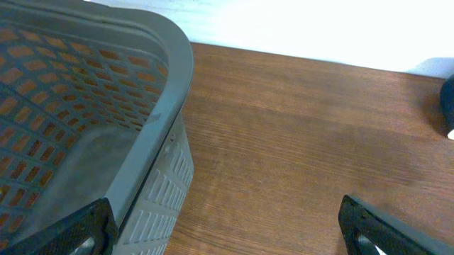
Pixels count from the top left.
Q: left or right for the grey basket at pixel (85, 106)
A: Left.
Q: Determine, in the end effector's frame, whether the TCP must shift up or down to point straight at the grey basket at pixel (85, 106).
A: Down.
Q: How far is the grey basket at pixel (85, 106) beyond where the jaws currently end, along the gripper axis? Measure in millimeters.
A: 309 millimeters.
